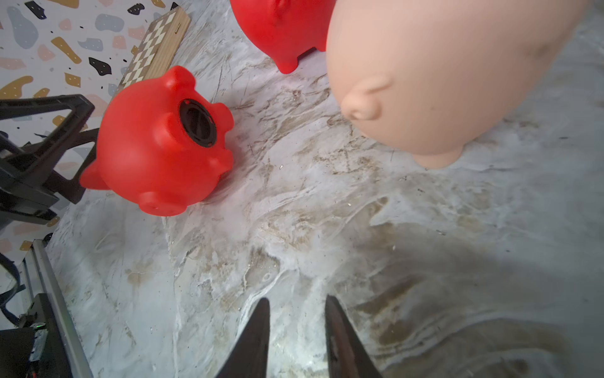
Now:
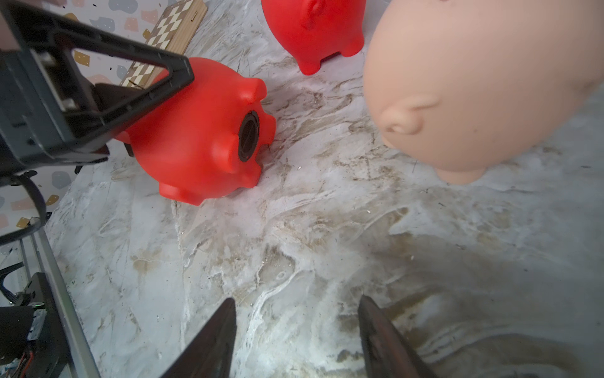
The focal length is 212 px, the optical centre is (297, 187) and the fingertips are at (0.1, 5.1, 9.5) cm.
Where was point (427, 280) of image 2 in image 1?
[410, 270]
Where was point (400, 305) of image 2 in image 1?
[384, 297]
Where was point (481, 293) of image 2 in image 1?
[463, 279]
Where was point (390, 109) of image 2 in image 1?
[348, 95]
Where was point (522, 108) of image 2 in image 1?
[476, 78]
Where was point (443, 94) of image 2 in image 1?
[395, 73]
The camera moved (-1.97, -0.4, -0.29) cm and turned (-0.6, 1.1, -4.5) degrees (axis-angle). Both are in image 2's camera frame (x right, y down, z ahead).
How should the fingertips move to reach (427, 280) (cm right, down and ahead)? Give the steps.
Match in image 1: (410, 270)
Lens distortion: small
Corrected for the turn = (410, 270) rotated by (0.6, -1.1, 4.5) degrees = (398, 275)
Disparity in x = 398 - 427 = -29 px
Pixels from centre = 398 - 297 = 101 px
Depth = (focal length * move right - pixels from centre * move ahead) / disparity = (212 * (-1.97) - 101 * (-0.29)) / (-29) = (-417.64 - (-29.29)) / (-29) = -388.35 / (-29) = 13.4 cm
Right of the camera ~ 8.3 cm
Down from the camera ~ 5.5 cm
Offset = (right, down, depth) - fingertips = (8.3, 5.5, 13.4) - (0.1, 5.1, 9.5) = (8.2, 0.4, 3.9) cm
Between the fingers? no
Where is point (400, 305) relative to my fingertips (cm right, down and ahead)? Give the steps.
Match in image 1: (384, 297)
Lens distortion: small
Corrected for the turn = (384, 297) rotated by (0.6, -1.1, 4.5) degrees = (370, 300)
Disparity in x = 370 - 400 = -30 px
Pixels from centre = 370 - 297 = 73 px
Depth = (focal length * move right - pixels from centre * move ahead) / disparity = (212 * (-1.97) - 73 * (-0.29)) / (-30) = (-417.64 - (-21.17)) / (-30) = -396.47 / (-30) = 13.2 cm
Right of the camera ~ 6.5 cm
Down from the camera ~ 6.8 cm
Offset = (right, down, depth) - fingertips = (6.5, 6.8, 13.2) - (0.1, 5.1, 9.5) = (6.4, 1.7, 3.7) cm
Between the fingers? no
